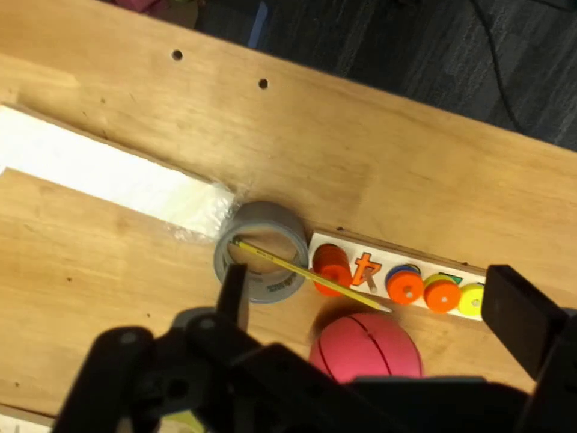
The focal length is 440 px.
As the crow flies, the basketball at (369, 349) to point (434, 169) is 19 centimeters.
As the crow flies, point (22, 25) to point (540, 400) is 46 centimeters.
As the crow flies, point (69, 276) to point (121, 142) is 16 centimeters.
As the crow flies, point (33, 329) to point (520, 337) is 52 centimeters.
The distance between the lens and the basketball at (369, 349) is 41 centimeters.
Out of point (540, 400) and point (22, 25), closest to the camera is point (540, 400).
